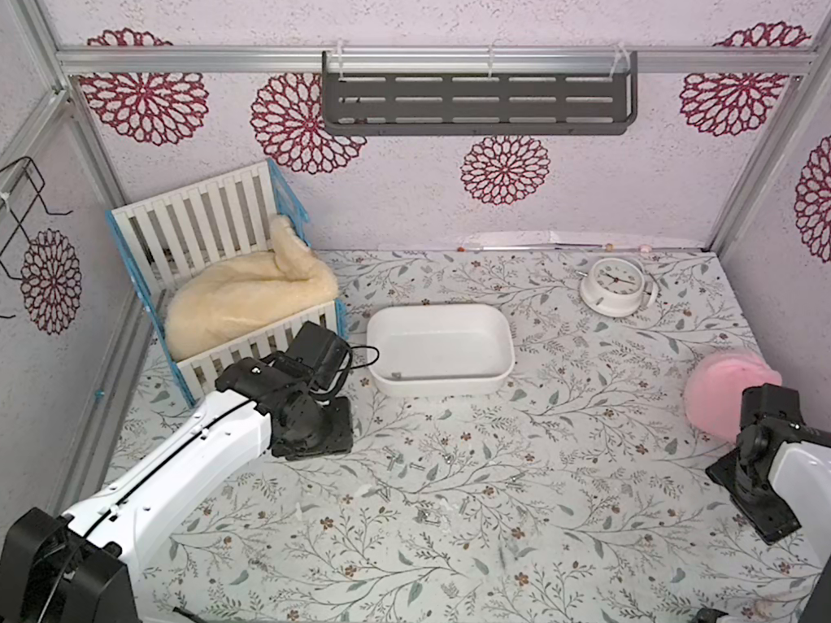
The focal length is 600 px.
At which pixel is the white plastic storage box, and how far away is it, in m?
(479, 341), 1.079 m
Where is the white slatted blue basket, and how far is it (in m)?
(163, 240), 1.075 m
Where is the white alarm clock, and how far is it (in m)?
(614, 285), 1.133 m
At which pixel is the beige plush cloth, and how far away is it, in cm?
(221, 300), 103.5 cm
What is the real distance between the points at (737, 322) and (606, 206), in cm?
32.8
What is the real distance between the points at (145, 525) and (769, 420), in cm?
62.1
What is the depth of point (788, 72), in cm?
97.5
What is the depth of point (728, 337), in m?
1.107
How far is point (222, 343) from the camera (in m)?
0.985
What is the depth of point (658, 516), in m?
0.897
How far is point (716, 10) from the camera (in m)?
0.913
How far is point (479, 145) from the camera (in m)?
1.113
